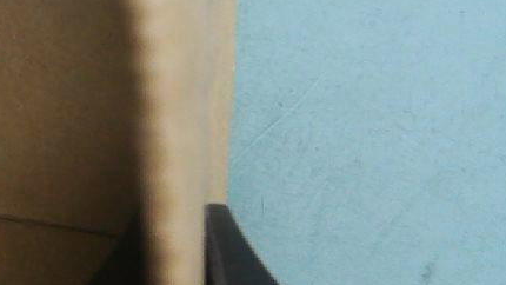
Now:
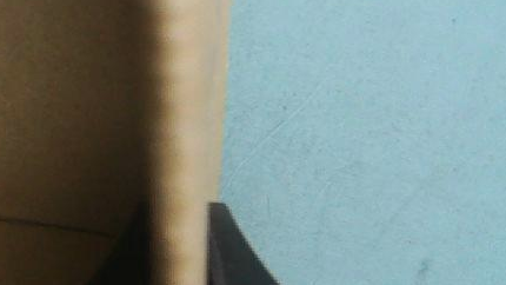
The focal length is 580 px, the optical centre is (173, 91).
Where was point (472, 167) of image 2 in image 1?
[481, 167]
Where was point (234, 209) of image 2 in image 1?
[233, 209]
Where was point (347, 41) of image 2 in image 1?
[347, 35]
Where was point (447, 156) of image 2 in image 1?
[454, 155]
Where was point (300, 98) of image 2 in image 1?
[297, 94]
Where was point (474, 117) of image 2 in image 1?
[484, 114]
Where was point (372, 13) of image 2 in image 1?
[374, 5]
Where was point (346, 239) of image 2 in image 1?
[345, 241]
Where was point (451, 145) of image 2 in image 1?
[458, 143]
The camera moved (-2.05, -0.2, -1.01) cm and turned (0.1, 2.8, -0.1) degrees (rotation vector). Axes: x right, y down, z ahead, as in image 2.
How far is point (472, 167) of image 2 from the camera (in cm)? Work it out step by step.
Match in image 1: (481, 167)
Lens distortion: small
Without the rotation = (481, 167) rotated by (-0.1, -2.8, 0.1) degrees = (445, 167)
Parallax in x = 445 − 472 = -27 px
Pixels from centre = 445 − 173 = 272 px
Depth = (focal length × move right − pixels from centre × move ahead) / parallax = (580 × (-2.05) − 272 × (-1.01)) / (-27) = (-1189 − (-274.72)) / (-27) = -914.28 / (-27) = 33.9 cm
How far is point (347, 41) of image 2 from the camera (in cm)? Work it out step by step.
Match in image 1: (347, 35)
Lens distortion: small
Without the rotation = (347, 35) rotated by (-0.1, -2.8, 0.1) degrees = (317, 37)
Parallax in x = 317 − 347 = -30 px
Pixels from centre = 317 − 173 = 144 px
Depth = (focal length × move right − pixels from centre × move ahead) / parallax = (580 × (-2.05) − 144 × (-1.01)) / (-30) = (-1189 − (-145.44)) / (-30) = -1043.56 / (-30) = 34.8 cm
